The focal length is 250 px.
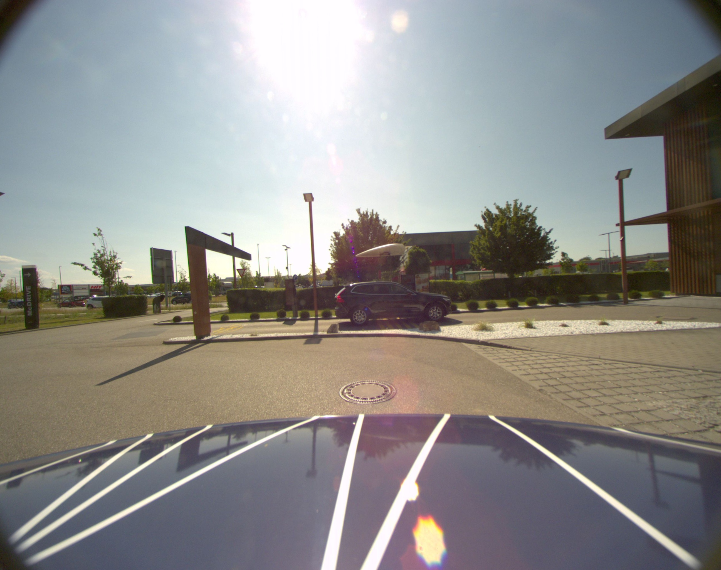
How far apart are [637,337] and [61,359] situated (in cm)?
1429

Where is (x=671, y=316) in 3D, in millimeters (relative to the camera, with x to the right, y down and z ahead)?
(10434, 979, 8531)

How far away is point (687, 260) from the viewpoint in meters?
11.9

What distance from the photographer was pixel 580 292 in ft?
56.9

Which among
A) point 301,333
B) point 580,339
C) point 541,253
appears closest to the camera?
point 580,339

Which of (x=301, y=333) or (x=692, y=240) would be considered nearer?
(x=301, y=333)

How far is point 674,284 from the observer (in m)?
12.5

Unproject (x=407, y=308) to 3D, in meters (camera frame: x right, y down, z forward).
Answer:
(1.69, 0.76, 9.41)

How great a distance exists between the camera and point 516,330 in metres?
7.30

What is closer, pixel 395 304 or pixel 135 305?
pixel 395 304

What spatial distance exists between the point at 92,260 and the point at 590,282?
34.4m

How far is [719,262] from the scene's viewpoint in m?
10.9

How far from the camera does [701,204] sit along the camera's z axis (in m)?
11.3

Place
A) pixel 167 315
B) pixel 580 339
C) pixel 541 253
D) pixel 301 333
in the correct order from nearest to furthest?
1. pixel 580 339
2. pixel 301 333
3. pixel 541 253
4. pixel 167 315

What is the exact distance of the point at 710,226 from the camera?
11.1m

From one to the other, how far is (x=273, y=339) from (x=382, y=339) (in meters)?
3.24

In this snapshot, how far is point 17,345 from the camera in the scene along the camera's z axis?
8832 millimetres

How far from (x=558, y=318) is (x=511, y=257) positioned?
24.9 ft

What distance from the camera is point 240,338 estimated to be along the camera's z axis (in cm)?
858

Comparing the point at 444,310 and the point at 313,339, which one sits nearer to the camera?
the point at 313,339

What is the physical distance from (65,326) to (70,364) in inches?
442

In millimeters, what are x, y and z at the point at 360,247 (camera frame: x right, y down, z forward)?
(-73, -2604, 16482)

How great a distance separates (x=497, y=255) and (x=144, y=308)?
24.3 meters
